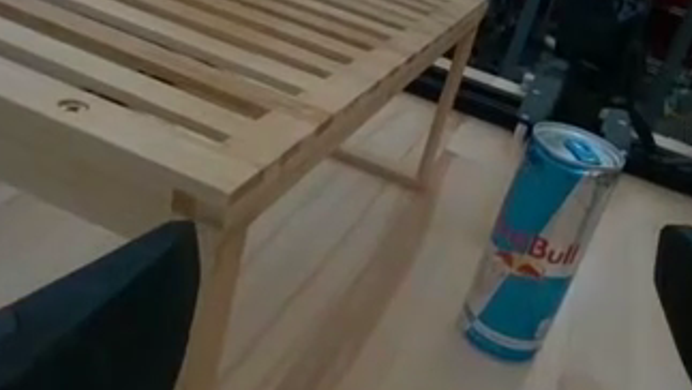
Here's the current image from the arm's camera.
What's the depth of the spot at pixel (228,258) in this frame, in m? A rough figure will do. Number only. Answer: 0.19
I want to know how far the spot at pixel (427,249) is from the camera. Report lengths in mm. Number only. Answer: 506
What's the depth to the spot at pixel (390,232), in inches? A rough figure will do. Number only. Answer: 20
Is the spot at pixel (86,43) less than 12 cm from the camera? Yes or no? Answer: no
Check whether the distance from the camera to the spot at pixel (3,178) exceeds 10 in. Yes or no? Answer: no
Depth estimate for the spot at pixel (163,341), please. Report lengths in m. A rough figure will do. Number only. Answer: 0.09
